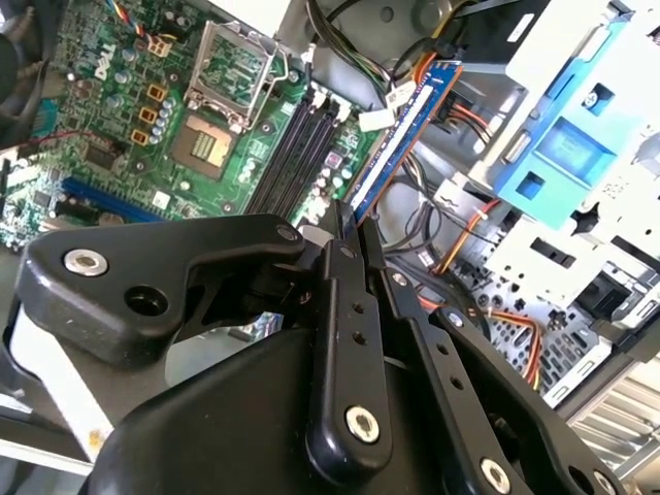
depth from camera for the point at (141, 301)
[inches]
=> around 2.8 inches
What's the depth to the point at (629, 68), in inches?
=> around 6.7 inches
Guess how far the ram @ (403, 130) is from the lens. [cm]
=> around 16.1 centimeters
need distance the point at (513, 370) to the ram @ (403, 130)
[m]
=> around 0.099 meters
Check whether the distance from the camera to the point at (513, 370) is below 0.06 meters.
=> nope
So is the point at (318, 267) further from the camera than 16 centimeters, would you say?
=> nope
